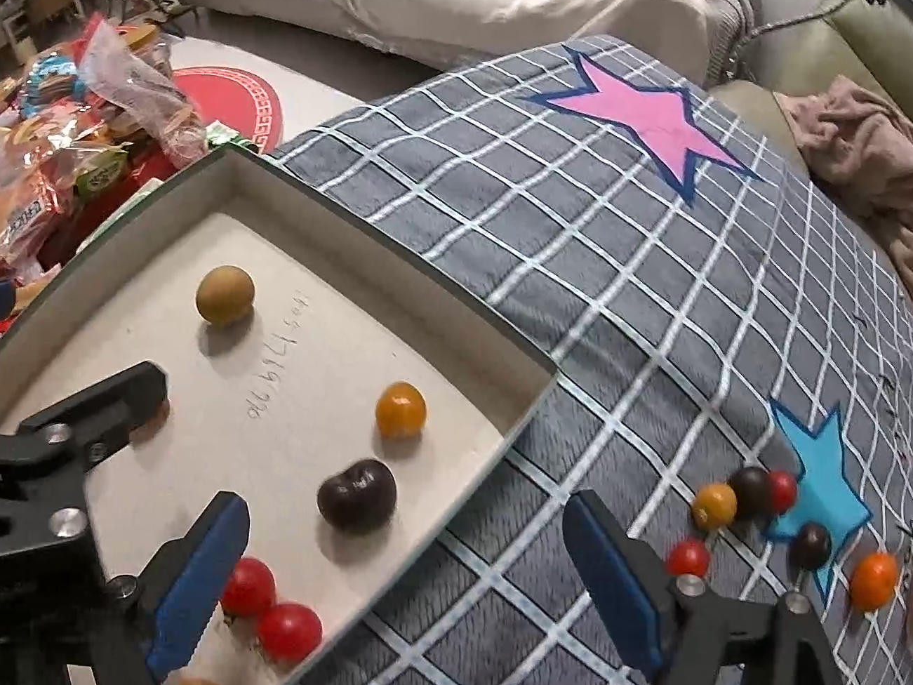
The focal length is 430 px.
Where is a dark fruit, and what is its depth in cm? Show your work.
Position in the image: (358, 497)
Edges: (325, 519), (394, 479)
Apparent size = √((394 − 325)² + (519 − 479)²) = 80 px
True size ≈ 2.8 cm
Distance from the camera = focal length × true size / apparent size = 430 × 2.8 / 80 = 15.1 cm
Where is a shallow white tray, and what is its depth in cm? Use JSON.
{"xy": [354, 314], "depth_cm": 19.1}
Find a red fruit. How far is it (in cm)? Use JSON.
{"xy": [288, 631], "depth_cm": 12.4}
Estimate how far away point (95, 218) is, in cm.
41.4
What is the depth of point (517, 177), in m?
0.24
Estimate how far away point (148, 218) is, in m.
0.19
